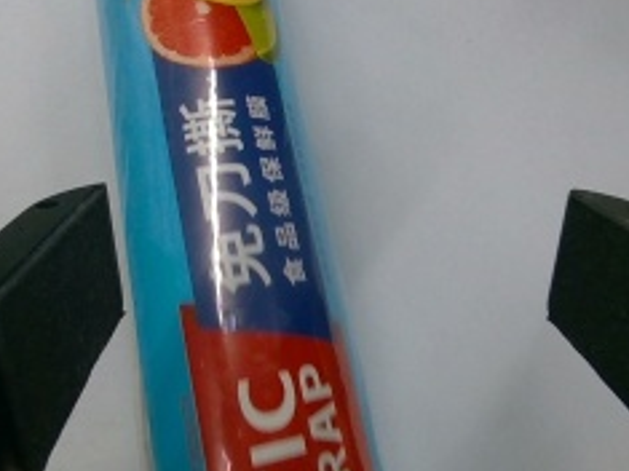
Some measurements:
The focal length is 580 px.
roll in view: Yep
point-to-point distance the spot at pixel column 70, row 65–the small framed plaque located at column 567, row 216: Not in the image
